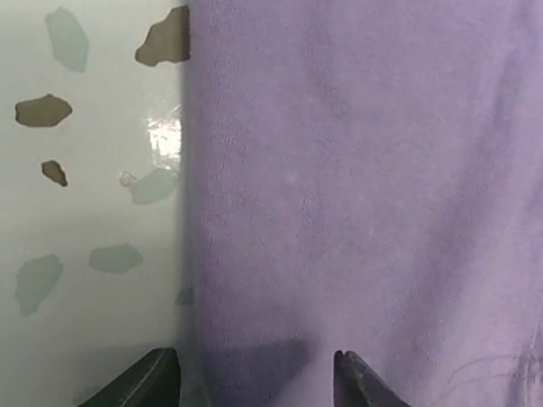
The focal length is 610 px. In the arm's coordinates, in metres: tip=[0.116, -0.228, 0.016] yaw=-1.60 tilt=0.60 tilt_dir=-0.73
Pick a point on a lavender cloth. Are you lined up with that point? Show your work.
Lavender cloth: at (418, 52)
Spot straight below the gripper: (243, 349)
Gap right in the image ≈ 0.049 m
Gap up in the image ≈ 0.070 m
Image right, in the arm's axes = (cos(yaw), sin(yaw)) = (cos(-1.60), sin(-1.60)) = (-0.029, -1.000)
Image up, in the arm's axes = (-sin(yaw), cos(yaw)) = (1.000, -0.029)
Move = gap right · image right + gap up · image up = 0.049 · (-0.029, -1.000) + 0.070 · (1.000, -0.029) = (0.069, -0.051) m
Goal = tip + move = (0.116, -0.228) + (0.069, -0.051) = (0.185, -0.279) m
Distance to move = √(0.069² + (-0.051)²) = 0.086 m
Lined up (within 0.02 m)? 0.086 ≥ 0.02, so no
